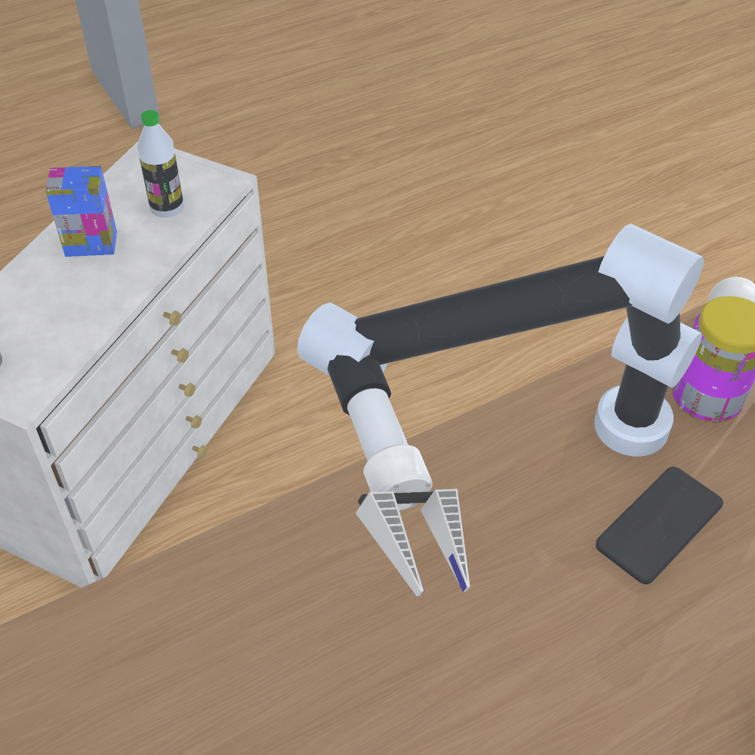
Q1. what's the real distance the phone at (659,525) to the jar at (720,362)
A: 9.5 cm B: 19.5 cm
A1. B

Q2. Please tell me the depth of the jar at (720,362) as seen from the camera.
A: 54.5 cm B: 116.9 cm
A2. B

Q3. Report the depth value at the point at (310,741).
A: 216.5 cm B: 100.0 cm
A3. B

